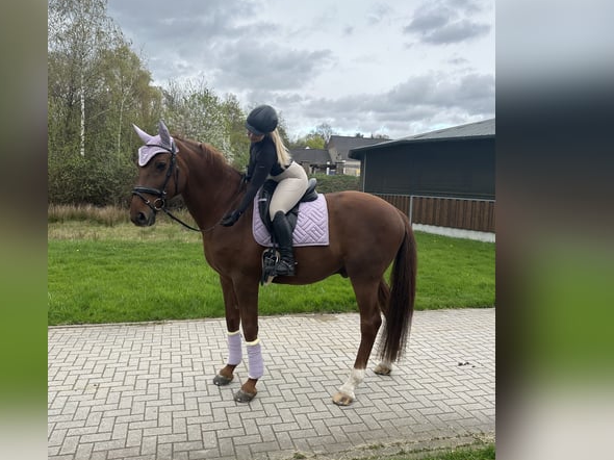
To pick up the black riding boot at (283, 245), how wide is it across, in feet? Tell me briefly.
Around 0.4 ft, I'd say.
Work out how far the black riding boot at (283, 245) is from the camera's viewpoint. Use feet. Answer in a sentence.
The black riding boot at (283, 245) sits about 11.7 ft away.
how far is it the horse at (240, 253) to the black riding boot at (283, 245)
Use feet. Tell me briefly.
Approximately 1.1 ft.
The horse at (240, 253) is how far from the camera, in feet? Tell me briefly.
11.8 ft or so.
